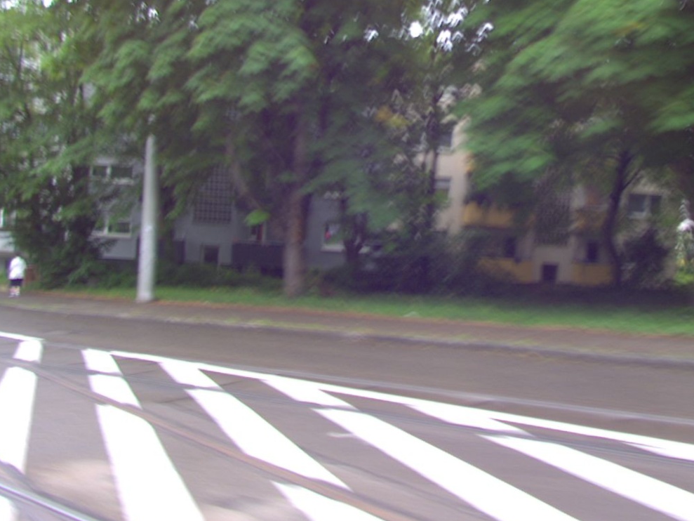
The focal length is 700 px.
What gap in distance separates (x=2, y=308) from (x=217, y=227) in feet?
47.9

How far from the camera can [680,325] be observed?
543 inches

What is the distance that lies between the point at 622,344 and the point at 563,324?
2543mm

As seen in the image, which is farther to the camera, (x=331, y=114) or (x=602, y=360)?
(x=331, y=114)

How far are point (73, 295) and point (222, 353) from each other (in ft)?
59.0

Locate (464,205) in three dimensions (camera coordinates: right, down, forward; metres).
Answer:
(6.29, -2.84, 36.82)

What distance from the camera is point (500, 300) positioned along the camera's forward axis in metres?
26.5

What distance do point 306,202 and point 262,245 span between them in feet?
58.4

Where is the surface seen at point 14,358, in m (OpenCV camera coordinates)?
(-4.95, 1.41, 11.09)

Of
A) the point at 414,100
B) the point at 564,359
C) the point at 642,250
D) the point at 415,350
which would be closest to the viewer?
the point at 564,359

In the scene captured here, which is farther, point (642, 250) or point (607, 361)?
point (642, 250)

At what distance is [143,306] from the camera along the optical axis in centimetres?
2271

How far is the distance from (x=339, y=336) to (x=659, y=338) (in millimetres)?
6261

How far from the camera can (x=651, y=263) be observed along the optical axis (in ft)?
100

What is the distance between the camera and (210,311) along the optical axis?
807 inches

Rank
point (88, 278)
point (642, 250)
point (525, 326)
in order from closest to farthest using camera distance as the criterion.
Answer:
point (525, 326)
point (88, 278)
point (642, 250)

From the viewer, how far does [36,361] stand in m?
10.8

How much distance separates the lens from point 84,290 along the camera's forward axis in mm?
28557

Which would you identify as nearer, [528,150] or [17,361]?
[17,361]

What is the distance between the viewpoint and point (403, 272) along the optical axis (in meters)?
27.3

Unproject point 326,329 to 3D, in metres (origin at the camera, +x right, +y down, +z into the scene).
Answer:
(-0.41, 1.46, 15.40)

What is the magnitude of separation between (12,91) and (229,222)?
463 inches

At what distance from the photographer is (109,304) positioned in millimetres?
24475
